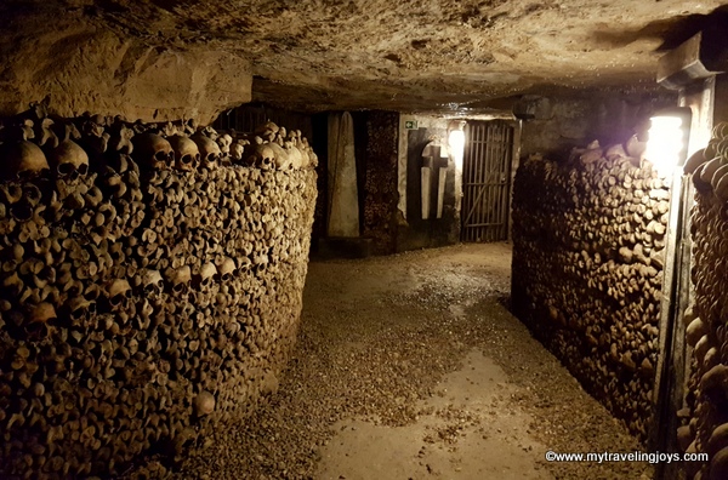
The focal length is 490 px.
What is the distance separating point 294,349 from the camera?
4.89 metres

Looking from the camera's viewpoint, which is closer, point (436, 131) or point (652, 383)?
point (652, 383)

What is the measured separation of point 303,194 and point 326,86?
141 cm

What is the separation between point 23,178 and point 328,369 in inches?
120

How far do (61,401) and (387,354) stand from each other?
3059 millimetres

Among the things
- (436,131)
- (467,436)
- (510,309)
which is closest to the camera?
(467,436)

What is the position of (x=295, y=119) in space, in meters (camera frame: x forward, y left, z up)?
(8.99, 1.25, 2.20)

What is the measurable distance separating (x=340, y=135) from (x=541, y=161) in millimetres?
4500

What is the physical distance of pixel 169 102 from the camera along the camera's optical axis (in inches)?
153

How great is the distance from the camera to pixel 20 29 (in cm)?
263

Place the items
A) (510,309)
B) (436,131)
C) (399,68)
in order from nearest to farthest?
(399,68) < (510,309) < (436,131)

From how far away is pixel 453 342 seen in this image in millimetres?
5332

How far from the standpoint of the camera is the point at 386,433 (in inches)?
145

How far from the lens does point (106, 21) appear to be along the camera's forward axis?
2.89m

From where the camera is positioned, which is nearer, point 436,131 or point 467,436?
point 467,436

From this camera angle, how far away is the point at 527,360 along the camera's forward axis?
16.3 ft

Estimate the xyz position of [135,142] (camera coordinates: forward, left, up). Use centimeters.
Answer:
(271, 126, 54)

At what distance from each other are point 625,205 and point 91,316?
366 cm

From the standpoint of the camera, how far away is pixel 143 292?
9.39ft

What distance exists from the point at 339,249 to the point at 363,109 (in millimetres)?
2632

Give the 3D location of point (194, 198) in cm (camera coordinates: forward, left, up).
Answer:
(308, 106, 26)

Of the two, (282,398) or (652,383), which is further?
(282,398)

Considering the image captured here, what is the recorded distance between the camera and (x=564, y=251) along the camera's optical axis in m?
4.80
